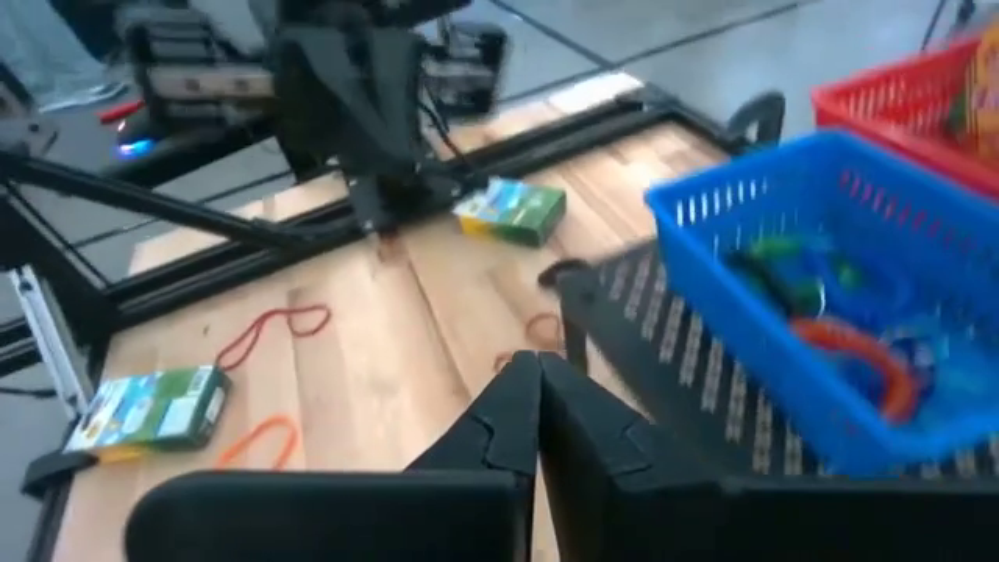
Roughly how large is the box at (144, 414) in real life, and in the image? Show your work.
Real size ≈ 12.4 cm
Opposite edges: (76, 425), (223, 403)
Apparent size = √((223 - 76)² + (425 - 403)²) = 149 px
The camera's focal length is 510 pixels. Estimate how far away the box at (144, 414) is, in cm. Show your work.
Distance = focal length · real size / apparent size = 510 · 12.4 / 149 = 42.4 cm
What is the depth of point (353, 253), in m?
0.581
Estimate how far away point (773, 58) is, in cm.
258.4
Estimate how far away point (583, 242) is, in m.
0.524
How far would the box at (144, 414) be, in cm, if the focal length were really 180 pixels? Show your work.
Distance = focal length · real size / apparent size = 180 · 12.4 / 149 = 15.0 cm
